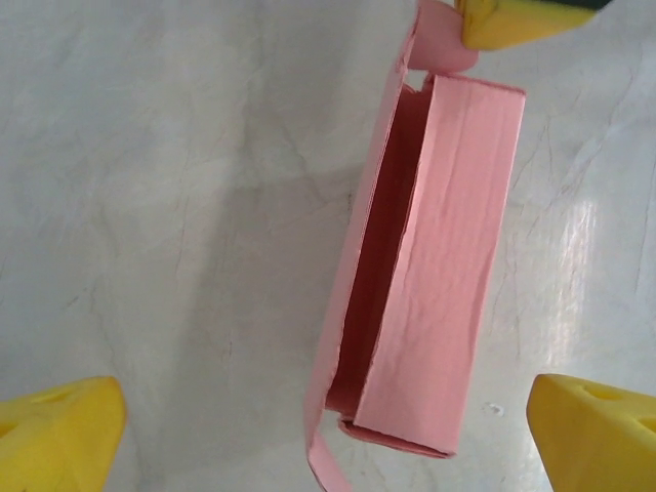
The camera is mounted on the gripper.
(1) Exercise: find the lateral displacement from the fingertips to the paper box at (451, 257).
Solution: Right by 4.9 centimetres
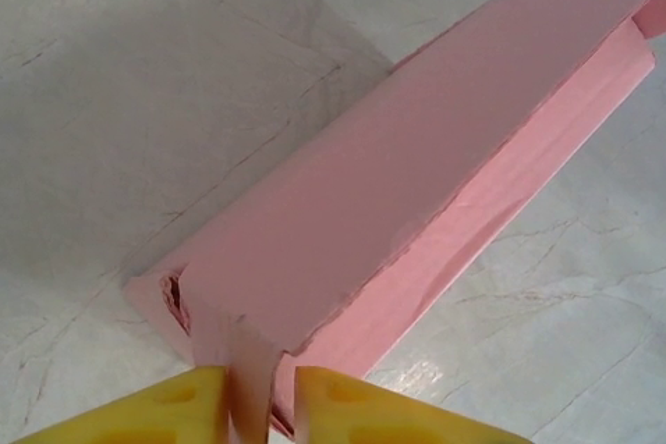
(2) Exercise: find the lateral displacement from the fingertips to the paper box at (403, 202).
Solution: Right by 2.4 centimetres
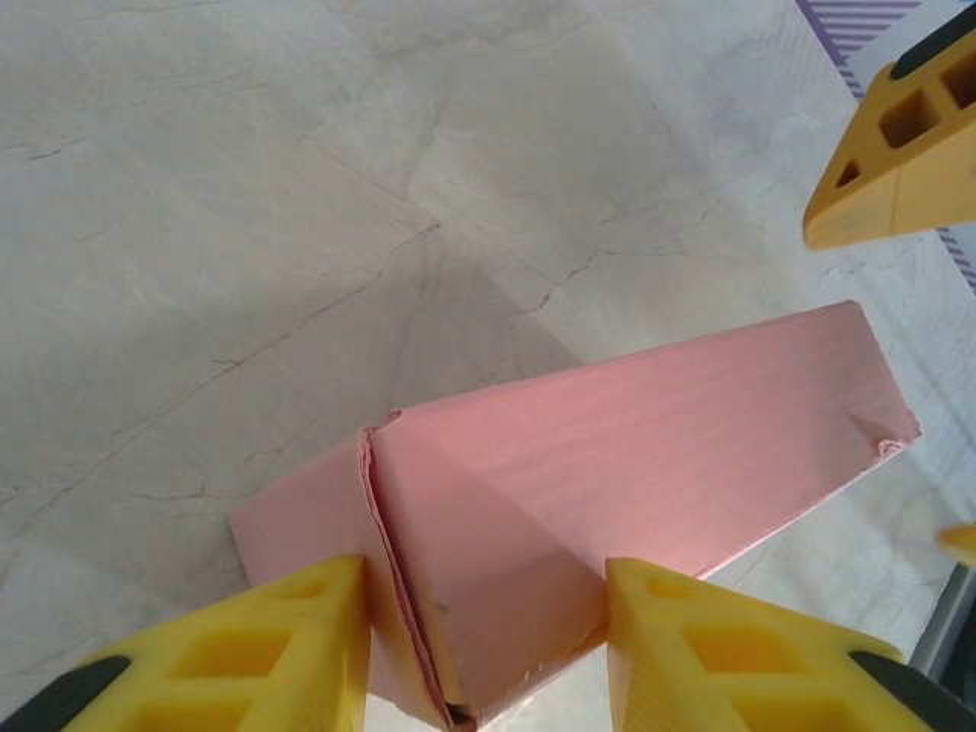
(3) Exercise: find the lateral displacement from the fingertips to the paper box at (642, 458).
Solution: Right by 2.8 centimetres
